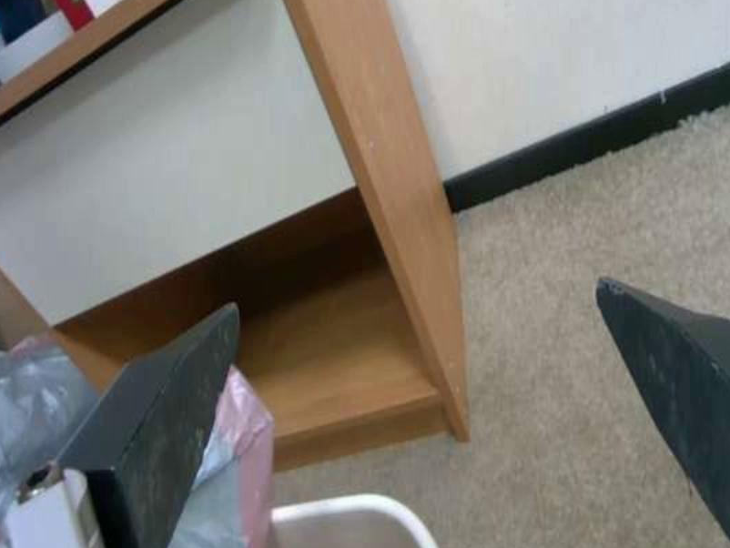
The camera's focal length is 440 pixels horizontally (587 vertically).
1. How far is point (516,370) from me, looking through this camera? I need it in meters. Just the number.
0.549
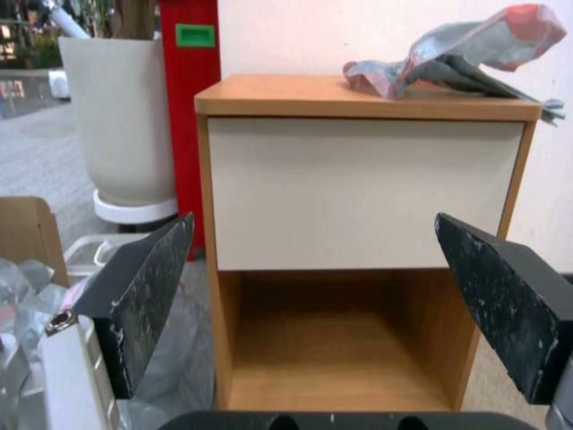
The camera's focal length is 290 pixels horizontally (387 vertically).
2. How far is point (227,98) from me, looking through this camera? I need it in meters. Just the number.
0.289
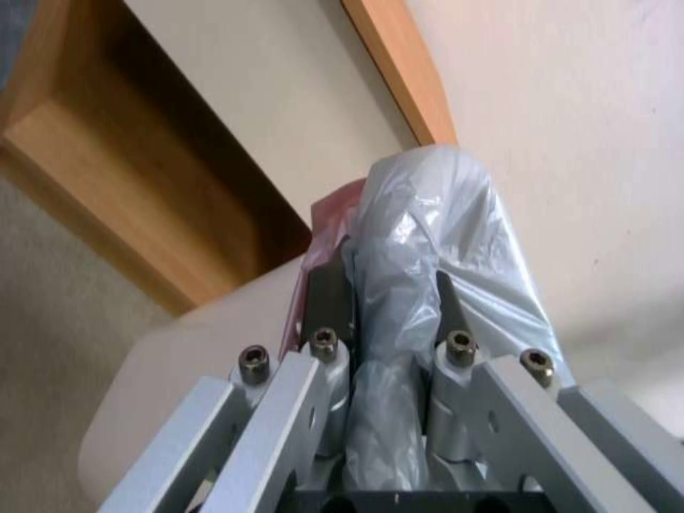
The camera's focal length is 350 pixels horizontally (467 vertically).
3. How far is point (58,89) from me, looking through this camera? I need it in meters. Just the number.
0.432
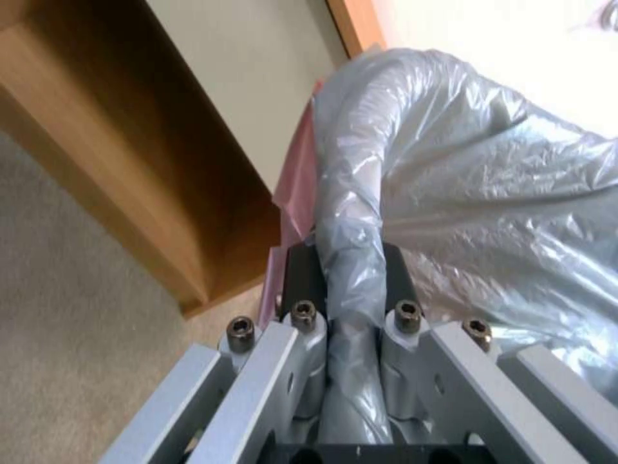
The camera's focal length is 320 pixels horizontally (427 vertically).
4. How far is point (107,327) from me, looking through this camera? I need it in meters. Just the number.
0.452
